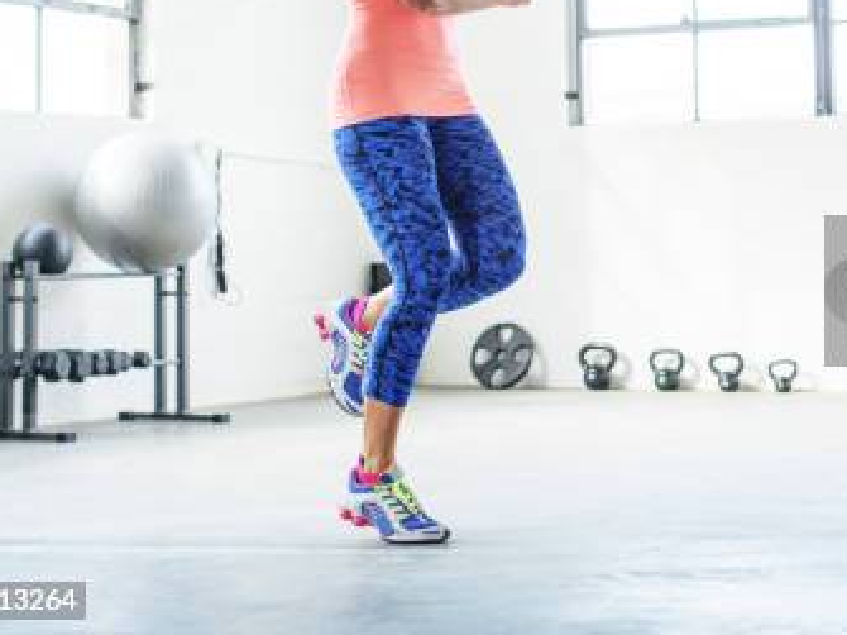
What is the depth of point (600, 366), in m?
7.941
